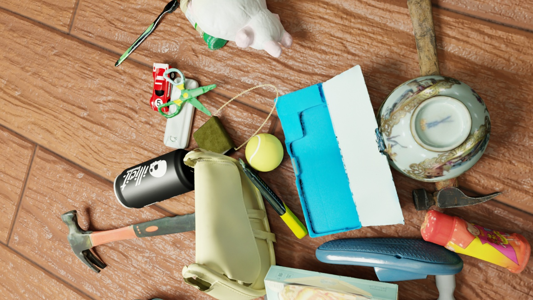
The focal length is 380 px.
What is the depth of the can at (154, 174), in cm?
70.8
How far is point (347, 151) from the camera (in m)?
0.585
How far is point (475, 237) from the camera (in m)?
0.528
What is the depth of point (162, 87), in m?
0.723
